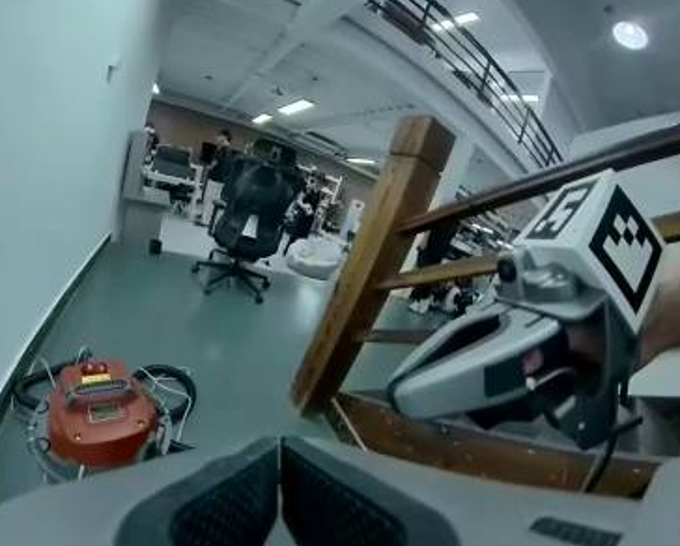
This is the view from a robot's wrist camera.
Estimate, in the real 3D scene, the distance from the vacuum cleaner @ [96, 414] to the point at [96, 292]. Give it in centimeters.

~142.6 centimeters

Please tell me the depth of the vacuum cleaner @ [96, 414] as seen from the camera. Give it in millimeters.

~352 millimeters

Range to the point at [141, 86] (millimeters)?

~1856 millimeters

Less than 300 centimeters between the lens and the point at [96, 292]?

Yep

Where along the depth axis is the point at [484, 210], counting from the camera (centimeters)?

~81.6 centimeters

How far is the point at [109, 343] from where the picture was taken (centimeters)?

~102.4 centimeters

